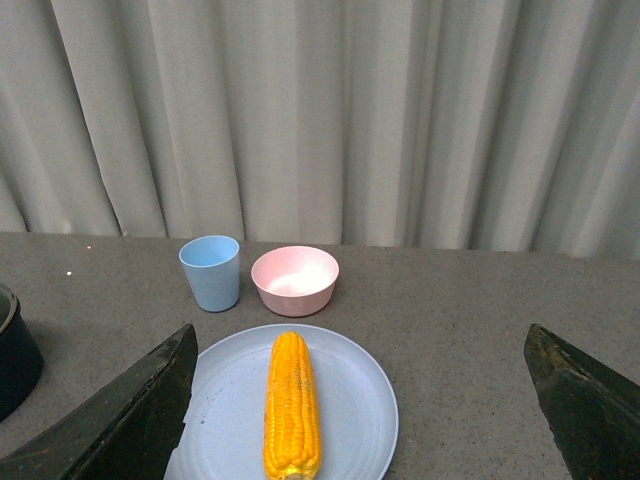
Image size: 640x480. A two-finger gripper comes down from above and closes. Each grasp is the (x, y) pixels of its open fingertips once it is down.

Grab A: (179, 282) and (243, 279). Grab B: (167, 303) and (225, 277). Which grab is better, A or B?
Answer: A

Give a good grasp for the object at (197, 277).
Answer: [[180, 287], [249, 273]]

